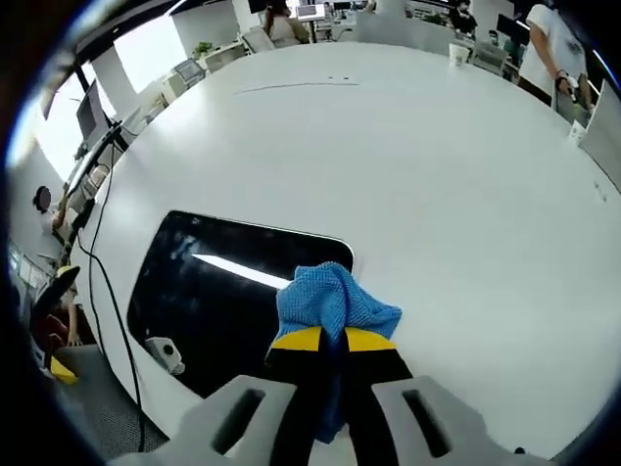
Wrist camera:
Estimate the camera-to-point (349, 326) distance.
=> 10.4 centimetres
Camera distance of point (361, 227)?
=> 16.1 centimetres
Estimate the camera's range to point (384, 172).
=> 18.5 centimetres
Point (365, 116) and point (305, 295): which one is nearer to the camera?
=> point (305, 295)
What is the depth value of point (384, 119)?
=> 23.2 centimetres
